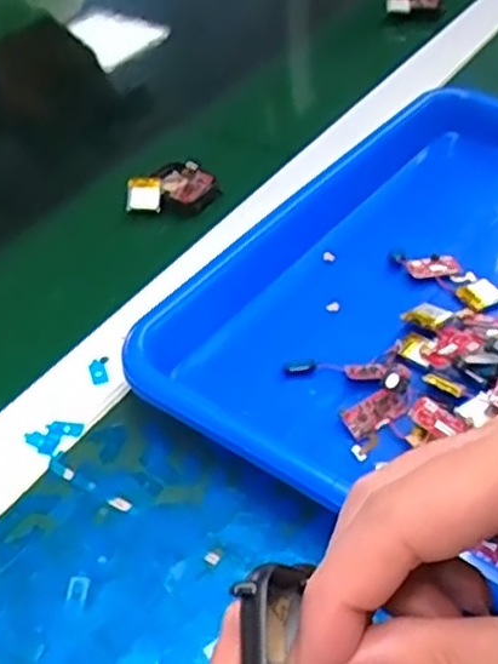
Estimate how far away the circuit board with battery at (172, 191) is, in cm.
50.9
